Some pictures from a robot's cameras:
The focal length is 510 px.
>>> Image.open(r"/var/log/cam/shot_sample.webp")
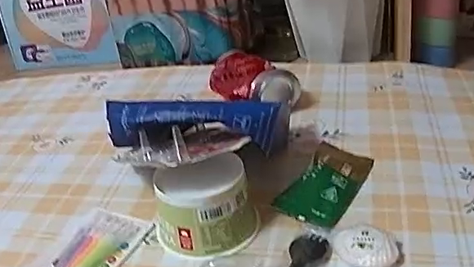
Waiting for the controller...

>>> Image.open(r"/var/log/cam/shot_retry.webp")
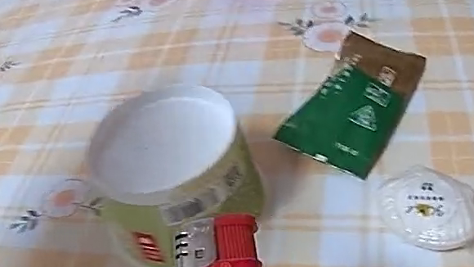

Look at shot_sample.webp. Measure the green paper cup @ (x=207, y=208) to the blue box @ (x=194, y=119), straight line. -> 75 millimetres
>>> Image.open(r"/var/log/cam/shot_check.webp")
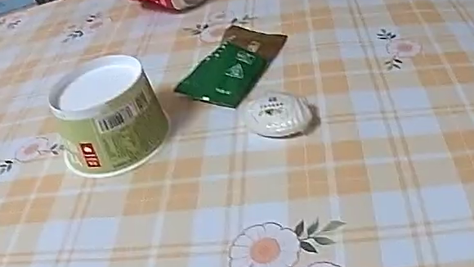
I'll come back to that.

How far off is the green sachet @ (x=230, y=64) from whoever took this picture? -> 397 millimetres
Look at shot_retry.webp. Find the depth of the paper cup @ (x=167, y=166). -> 216 millimetres
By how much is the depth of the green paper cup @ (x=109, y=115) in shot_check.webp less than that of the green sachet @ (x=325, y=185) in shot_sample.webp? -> 100 millimetres
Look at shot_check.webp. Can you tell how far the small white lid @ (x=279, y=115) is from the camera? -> 334 millimetres
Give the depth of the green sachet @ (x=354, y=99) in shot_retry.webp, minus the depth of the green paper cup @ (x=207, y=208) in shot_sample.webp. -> -100 millimetres
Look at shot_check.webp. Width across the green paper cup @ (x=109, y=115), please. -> 75 millimetres
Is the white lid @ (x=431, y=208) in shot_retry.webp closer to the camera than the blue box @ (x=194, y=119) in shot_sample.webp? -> yes
